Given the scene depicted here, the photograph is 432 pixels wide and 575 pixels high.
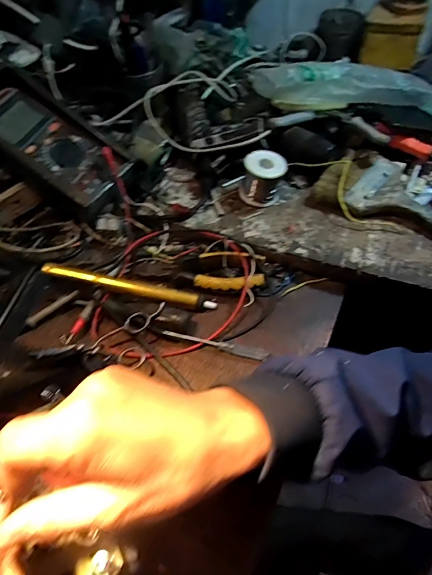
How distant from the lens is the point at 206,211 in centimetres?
51.4

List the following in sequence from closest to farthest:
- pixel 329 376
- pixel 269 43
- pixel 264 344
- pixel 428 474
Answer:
pixel 329 376
pixel 428 474
pixel 264 344
pixel 269 43

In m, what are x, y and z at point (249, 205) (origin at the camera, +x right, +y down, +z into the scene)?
(0.045, -0.109, 0.514)

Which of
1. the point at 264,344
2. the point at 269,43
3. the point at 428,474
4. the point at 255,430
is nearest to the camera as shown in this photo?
the point at 255,430

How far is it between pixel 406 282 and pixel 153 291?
0.28 metres

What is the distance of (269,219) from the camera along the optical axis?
50.0 centimetres

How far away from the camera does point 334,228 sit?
1.595 ft

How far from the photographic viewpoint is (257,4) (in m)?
0.88

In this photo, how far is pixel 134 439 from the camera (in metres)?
0.19

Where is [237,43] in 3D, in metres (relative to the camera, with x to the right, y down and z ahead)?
(0.043, -0.483, 0.778)

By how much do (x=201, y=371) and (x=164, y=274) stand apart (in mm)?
135

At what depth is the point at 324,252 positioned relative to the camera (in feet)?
1.50

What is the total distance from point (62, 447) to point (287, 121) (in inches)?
19.76

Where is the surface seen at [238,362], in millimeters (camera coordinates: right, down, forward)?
(24, 80, 395)

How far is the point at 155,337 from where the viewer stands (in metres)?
0.42

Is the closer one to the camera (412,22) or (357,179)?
(357,179)

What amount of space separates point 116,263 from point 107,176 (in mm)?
128

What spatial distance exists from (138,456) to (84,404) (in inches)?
1.49

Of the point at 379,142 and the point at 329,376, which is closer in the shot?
the point at 329,376

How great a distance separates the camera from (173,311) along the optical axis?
16.30 inches

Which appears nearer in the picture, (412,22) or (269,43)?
(412,22)

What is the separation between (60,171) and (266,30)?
0.69 meters

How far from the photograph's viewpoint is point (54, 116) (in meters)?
0.52
